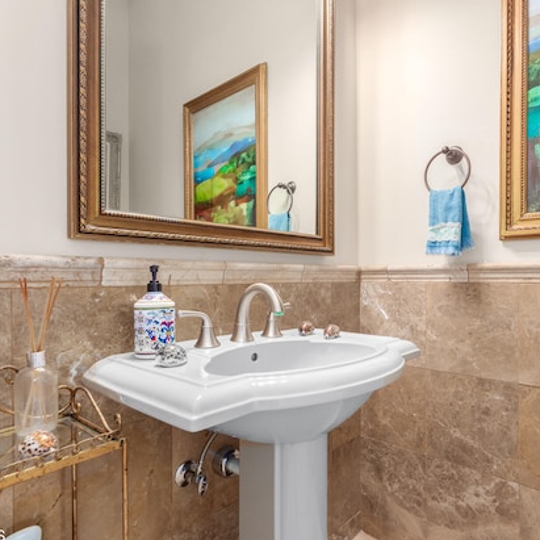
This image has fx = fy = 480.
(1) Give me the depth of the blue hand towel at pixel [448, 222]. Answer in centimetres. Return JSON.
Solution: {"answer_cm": 144.5}
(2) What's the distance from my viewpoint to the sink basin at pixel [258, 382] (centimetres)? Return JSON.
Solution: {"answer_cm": 80.5}
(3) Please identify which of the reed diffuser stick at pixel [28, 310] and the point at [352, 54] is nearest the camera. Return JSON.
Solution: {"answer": "reed diffuser stick at pixel [28, 310]"}
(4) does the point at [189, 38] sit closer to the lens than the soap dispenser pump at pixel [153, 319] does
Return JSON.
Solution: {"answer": false}
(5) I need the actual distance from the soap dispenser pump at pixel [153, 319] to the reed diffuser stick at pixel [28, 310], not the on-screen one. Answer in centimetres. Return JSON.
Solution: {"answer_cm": 22.1}
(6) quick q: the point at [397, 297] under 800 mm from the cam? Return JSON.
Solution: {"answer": false}
